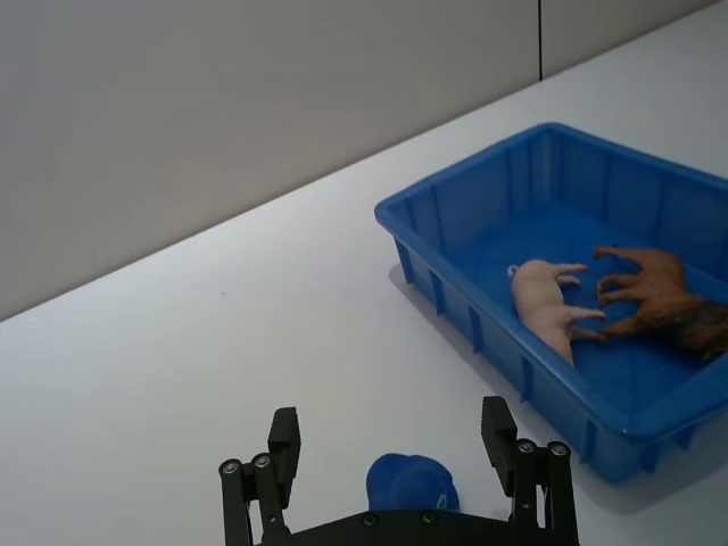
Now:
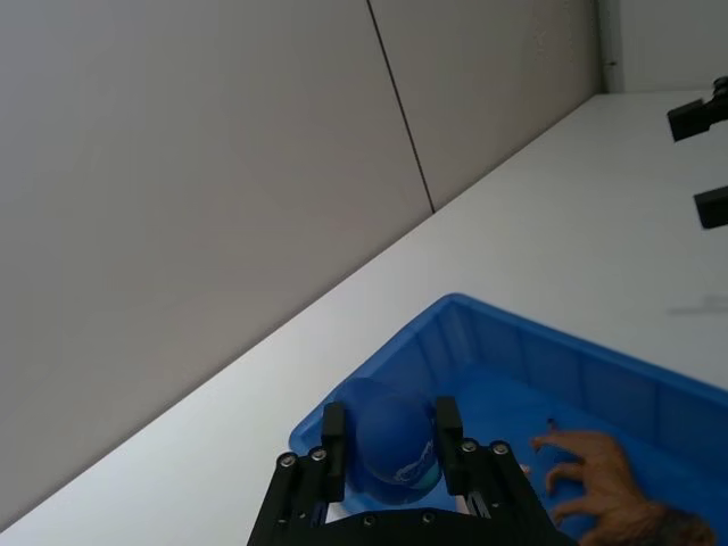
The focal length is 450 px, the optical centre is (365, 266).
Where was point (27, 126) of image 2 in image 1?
out of view
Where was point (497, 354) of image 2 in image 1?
[579, 187]
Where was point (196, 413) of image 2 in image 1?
[285, 209]
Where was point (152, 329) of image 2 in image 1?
[260, 125]
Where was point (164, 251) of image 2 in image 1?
[282, 52]
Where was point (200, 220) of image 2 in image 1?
[319, 28]
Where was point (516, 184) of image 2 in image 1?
[638, 64]
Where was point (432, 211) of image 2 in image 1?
[540, 78]
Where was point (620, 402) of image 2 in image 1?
[692, 228]
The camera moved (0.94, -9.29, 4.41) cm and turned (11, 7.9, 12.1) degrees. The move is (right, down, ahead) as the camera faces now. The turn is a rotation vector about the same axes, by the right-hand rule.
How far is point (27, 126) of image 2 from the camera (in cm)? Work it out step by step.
Same point in image 1: out of view, so can't triangulate
Depth by eye ≈ 36.7 cm
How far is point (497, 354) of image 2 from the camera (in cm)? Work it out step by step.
Same point in image 1: (579, 187)
Lens distortion: small
Corrected for the turn = (579, 187) rotated by (-11, -7.9, -12.1) degrees = (493, 242)
Shift in y = 242 - 354 = -112 px
Pixels from centre = 242 - 266 = -24 px
Depth = (focal length * move down - pixels from centre * move ahead) / shift = (450 * (-9.29) - (-24) * 4.41) / (-112) = (-4180.5 - (-105.84)) / (-112) = -4074.66 / (-112) = 36.4 cm
